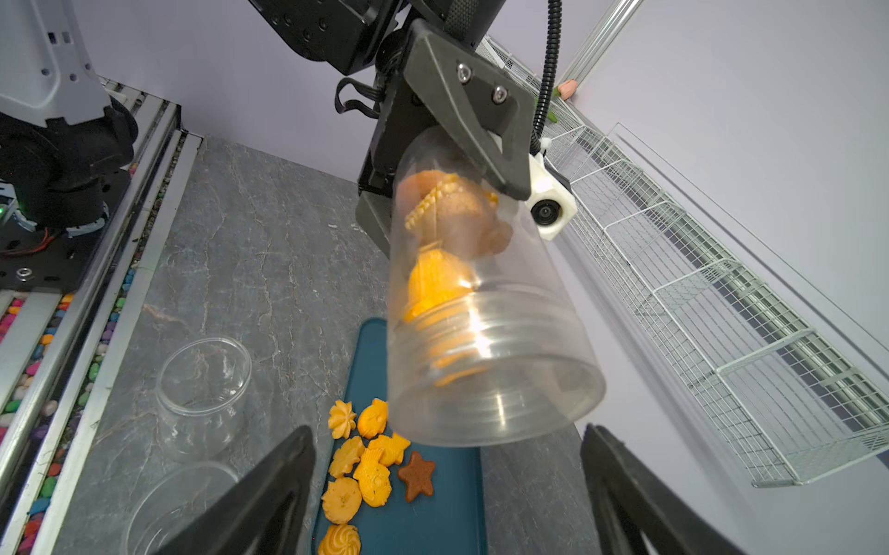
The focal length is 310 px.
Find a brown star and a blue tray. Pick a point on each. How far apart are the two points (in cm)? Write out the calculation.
Brown star: at (415, 472), depth ≈ 39.4 cm
Blue tray: at (433, 525), depth ≈ 38.6 cm
Difference in the image plane ≈ 6.1 cm
Depth difference = 39.4 − 38.6 = 0.8 cm
Distance = √(difference in the image plane² + depth difference²) = √(6.1² + 0.8²) = 6.2 cm
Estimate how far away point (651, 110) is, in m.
0.62
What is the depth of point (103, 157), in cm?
32.1
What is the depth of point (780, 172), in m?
0.46
